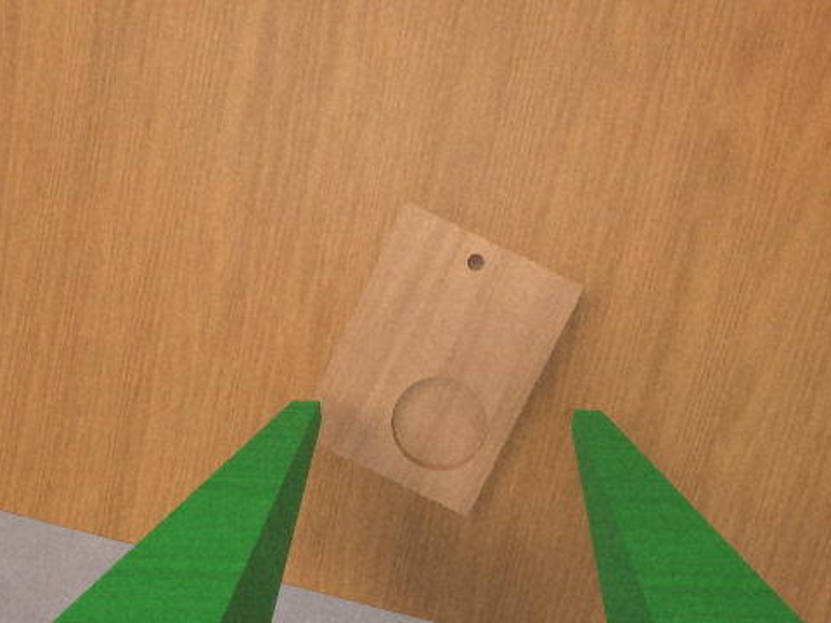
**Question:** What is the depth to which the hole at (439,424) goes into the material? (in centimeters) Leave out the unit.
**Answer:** 0.5

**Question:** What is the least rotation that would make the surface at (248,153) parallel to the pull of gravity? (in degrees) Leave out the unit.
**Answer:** 90

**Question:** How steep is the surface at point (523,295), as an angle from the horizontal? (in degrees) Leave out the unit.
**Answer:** 0

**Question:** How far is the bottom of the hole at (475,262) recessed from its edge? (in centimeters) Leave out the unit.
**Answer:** 0.7

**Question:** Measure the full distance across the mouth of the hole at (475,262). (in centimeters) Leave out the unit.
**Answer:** 0.5

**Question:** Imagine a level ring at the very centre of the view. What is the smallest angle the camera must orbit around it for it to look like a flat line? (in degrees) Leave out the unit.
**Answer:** 81

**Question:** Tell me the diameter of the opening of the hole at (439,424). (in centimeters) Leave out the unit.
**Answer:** 2.9

